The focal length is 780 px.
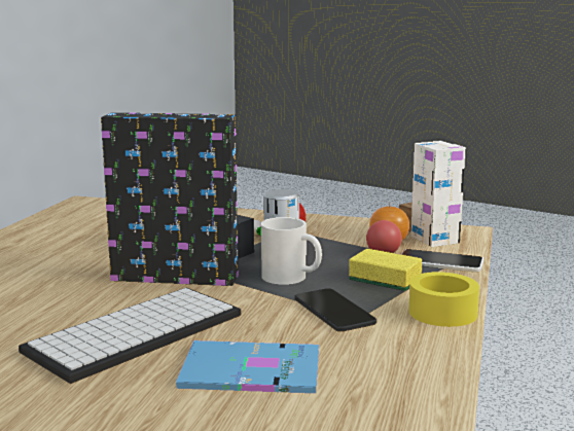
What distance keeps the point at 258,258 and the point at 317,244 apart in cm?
18.5

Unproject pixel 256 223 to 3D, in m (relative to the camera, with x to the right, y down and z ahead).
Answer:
(-0.062, 0.017, 1.582)

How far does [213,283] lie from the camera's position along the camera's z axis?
1327 millimetres

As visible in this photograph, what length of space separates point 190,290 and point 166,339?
17.1cm

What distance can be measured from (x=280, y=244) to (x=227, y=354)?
0.301 meters

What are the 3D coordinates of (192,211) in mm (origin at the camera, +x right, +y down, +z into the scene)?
(-157, -7, 1296)

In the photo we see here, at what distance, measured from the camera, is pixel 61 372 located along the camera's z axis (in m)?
1.003

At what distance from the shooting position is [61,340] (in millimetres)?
1079

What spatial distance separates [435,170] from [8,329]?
2.669 feet

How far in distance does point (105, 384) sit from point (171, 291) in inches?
12.68

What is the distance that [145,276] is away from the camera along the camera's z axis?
1.338m

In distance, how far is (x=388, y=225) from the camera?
1.452 metres

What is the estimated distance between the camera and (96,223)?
168.8cm

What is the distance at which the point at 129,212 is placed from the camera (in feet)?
4.298

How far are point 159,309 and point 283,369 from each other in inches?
10.34

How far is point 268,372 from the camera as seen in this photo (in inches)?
39.61

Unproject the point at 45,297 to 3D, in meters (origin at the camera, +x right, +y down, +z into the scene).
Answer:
(-0.396, 0.135, 1.277)

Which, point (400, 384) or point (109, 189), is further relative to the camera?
point (109, 189)

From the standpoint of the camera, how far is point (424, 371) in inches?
40.55

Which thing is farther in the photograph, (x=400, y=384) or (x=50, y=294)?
(x=50, y=294)
